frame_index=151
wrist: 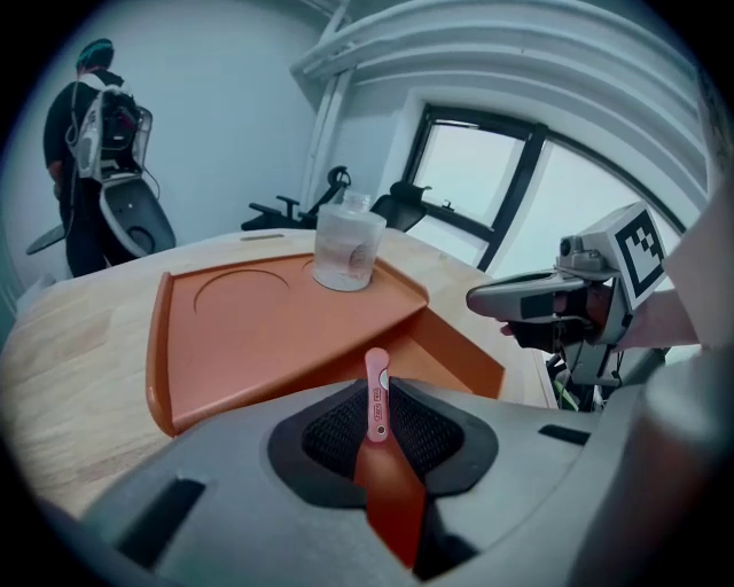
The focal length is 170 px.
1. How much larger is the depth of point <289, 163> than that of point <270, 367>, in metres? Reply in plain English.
Roughly 1.38 metres.
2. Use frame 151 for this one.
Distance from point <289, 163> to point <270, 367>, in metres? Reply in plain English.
2.12 metres or so.
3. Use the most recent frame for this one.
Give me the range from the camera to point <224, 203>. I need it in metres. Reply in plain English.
I'd say 1.25 metres.
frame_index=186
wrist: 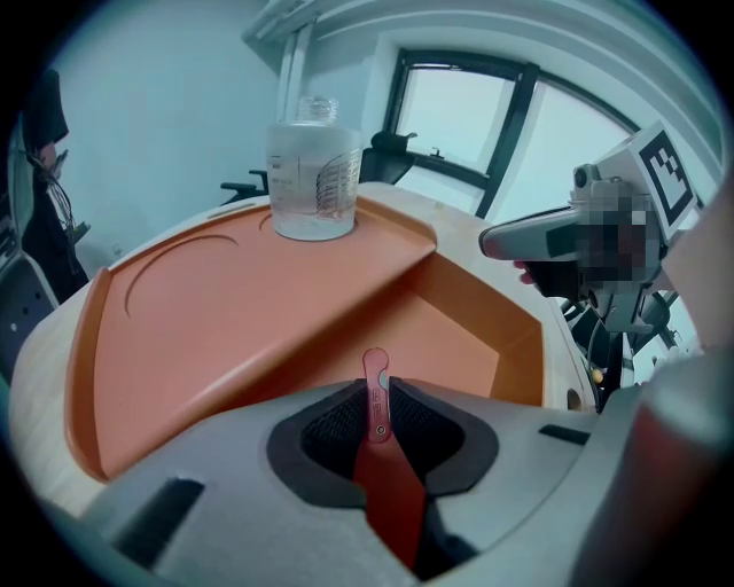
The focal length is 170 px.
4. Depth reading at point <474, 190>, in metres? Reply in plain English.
Looks like 0.99 metres.
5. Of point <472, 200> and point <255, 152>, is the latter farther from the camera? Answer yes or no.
yes
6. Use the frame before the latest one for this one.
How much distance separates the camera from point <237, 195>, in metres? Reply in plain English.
Depth: 1.29 metres.
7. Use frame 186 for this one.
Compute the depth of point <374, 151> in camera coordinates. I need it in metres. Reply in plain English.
Somewhere near 0.95 metres.
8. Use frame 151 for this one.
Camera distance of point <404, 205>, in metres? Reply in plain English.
Estimated at 1.08 metres.
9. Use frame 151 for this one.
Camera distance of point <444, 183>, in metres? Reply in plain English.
I'd say 1.20 metres.
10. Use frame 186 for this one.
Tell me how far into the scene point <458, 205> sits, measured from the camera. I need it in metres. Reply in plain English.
Close to 1.11 metres.
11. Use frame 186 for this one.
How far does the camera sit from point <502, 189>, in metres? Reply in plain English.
Estimated at 0.87 metres.
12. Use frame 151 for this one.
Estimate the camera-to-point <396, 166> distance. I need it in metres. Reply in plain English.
1.21 metres.
